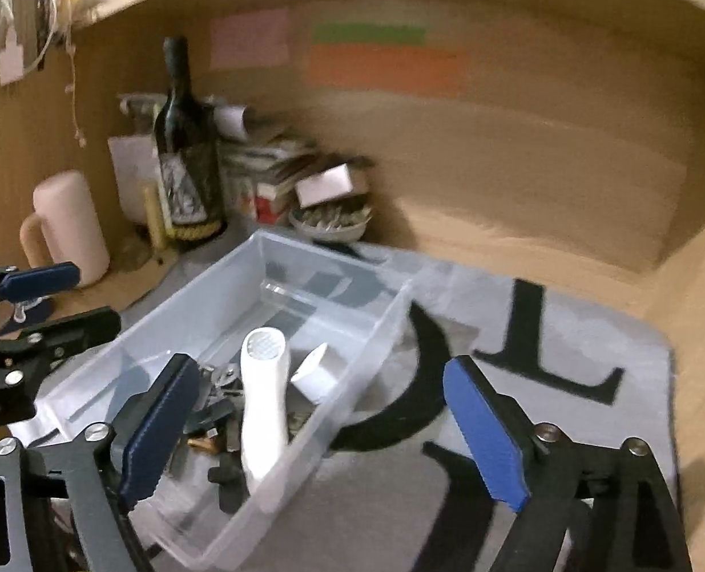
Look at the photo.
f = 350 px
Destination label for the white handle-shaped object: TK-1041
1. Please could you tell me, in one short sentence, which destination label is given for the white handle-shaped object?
The destination label for the white handle-shaped object is TK-1041.
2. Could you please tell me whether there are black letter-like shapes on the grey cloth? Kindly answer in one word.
Yes
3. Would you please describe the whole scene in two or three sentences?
A clear plastic bin holding a white handle-shaped object and assorted small dark parts sits on a grey cloth with large black markings. Behind it are a dark bottle, a pale pink mug, a small filled bowl and a pile of papers or books against a brown wall with coloured paper strips. Black gripper parts with blue pads reach in from the edges of the view.
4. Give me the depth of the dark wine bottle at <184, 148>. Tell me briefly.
Looks like 0.340 m.
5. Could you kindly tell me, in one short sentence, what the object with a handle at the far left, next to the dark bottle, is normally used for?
It is normally used for drinking beverages such as coffee or tea.
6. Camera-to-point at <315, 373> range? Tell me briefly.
Approximately 0.254 m.
